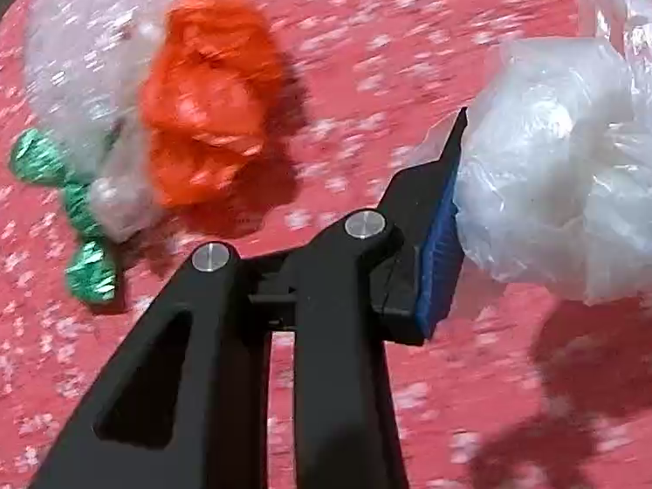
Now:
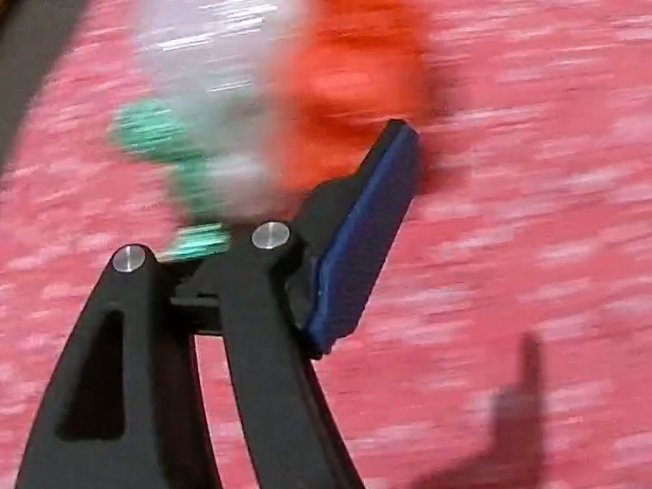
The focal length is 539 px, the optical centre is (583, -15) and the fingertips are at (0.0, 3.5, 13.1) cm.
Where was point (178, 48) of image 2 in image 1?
[63, 74]
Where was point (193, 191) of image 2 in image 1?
[79, 214]
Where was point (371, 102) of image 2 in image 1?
[225, 121]
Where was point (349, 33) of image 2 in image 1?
[204, 55]
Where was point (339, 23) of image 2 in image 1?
[194, 46]
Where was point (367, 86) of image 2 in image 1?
[222, 105]
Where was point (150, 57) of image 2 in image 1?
[37, 85]
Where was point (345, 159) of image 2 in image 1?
[209, 177]
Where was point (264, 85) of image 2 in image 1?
[130, 110]
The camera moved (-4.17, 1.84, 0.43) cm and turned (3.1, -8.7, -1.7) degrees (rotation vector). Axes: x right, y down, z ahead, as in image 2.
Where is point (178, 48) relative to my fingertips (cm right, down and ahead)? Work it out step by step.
Match in image 1: (63, 74)
Lens distortion: too large to triangulate
Estimated depth ≈ 19.1 cm
Right of the camera ≈ -18.3 cm
Down from the camera ≈ 2.8 cm
Offset = (right, down, depth) - fingertips = (-18.3, 2.8, 19.1) - (0.0, 3.5, 13.1) = (-18.3, -0.7, 6.0) cm
Would the fingertips close on that exact spot? no
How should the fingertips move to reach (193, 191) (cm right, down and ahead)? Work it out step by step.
Match in image 1: (79, 214)
Lens distortion: too large to triangulate
Estimated depth ≈ 17.4 cm
Right of the camera ≈ -16.8 cm
Down from the camera ≈ 8.9 cm
Offset = (right, down, depth) - fingertips = (-16.8, 8.9, 17.4) - (0.0, 3.5, 13.1) = (-16.8, 5.4, 4.3) cm
Would the fingertips close on that exact spot? no
